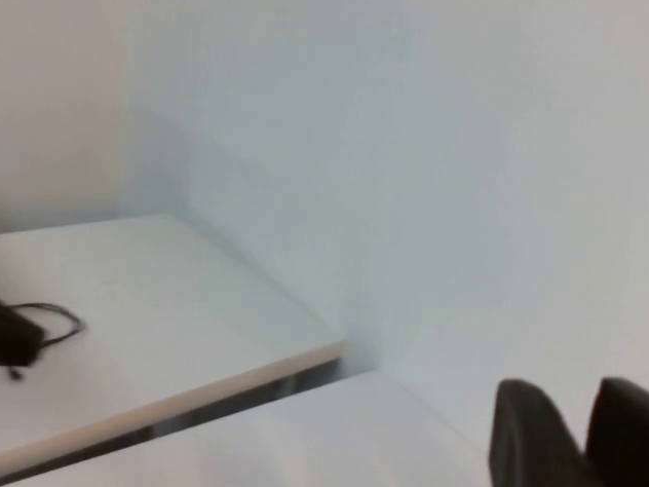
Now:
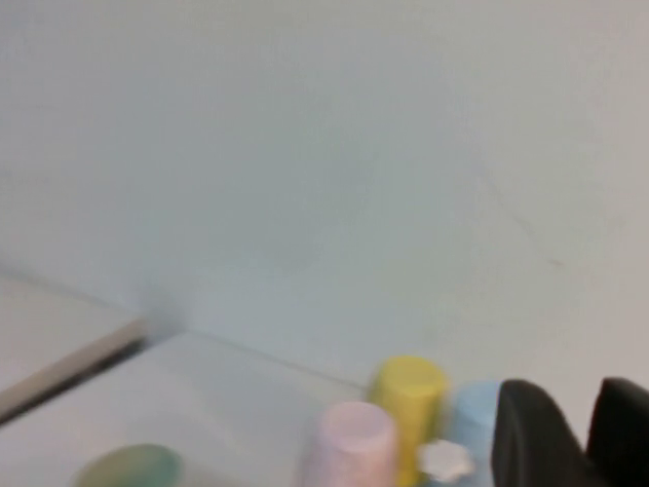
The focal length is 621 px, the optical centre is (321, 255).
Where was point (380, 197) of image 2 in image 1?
[601, 323]
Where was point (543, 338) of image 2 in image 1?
out of view
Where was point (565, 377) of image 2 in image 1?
out of view
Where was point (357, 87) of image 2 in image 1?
[609, 210]
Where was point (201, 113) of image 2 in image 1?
[439, 183]
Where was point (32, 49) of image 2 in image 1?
[303, 83]
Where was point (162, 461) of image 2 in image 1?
out of view
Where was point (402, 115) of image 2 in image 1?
out of view
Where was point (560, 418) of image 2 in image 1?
on the gripper
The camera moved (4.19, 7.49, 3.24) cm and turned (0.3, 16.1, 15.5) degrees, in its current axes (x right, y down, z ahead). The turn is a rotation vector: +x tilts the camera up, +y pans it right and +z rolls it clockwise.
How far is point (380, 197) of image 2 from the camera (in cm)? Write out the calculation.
In image 1: (601, 323)
Lens distortion: small
Without the rotation = (601, 323) rotated by (-0.3, -16.1, -15.5) degrees = (420, 272)
Disparity in y = 272 - 197 = 75 px
Pixels from centre = 272 - 255 = 17 px
Depth = (focal length × move down - pixels from centre × move ahead) / disparity = (621 × 7.49 - 17 × 3.24) / 75 = (4651.29 - 55.08) / 75 = 4596.21 / 75 = 61.3 cm
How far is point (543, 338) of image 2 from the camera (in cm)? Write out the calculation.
In image 1: out of view, so can't triangulate
Depth by eye ≈ 57.0 cm
